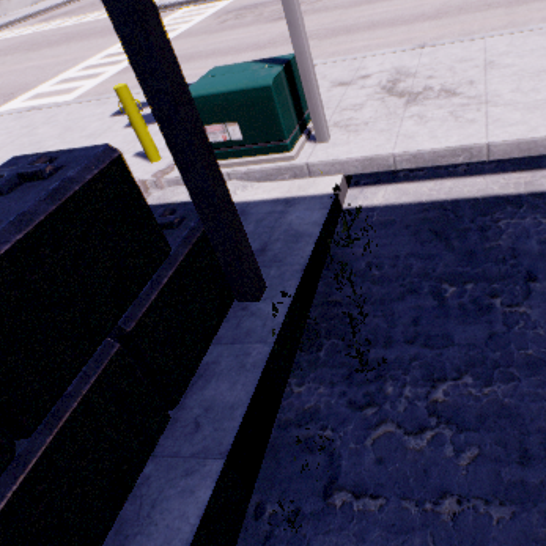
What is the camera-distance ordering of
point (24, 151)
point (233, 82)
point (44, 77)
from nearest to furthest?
point (233, 82), point (24, 151), point (44, 77)

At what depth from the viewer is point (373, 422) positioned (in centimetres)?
428

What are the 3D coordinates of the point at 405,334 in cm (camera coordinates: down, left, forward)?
(63, -136, 496)

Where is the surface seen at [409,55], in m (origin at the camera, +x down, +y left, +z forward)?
(-4.35, -2.84, 10.38)

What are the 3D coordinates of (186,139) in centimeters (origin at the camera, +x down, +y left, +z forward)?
(-107, 66, 448)

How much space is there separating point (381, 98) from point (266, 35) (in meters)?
9.60

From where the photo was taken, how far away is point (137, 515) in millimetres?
3671

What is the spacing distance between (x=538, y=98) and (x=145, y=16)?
18.5 ft

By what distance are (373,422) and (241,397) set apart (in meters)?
1.18

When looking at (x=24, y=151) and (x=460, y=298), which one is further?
(x=24, y=151)

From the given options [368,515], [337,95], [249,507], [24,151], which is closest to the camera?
[368,515]

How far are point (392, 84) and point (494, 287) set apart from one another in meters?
5.45

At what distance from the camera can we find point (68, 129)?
1221cm

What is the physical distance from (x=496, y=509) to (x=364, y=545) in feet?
3.35

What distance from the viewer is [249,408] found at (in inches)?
166

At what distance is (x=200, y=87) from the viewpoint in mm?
7660

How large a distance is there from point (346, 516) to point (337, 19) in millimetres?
16076

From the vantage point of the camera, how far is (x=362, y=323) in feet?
17.3

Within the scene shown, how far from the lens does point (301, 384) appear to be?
193 inches

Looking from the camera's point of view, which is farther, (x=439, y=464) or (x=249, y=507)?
(x=249, y=507)

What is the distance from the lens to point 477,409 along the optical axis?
4.01 metres

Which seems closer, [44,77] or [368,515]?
[368,515]

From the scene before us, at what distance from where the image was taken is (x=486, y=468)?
360 centimetres
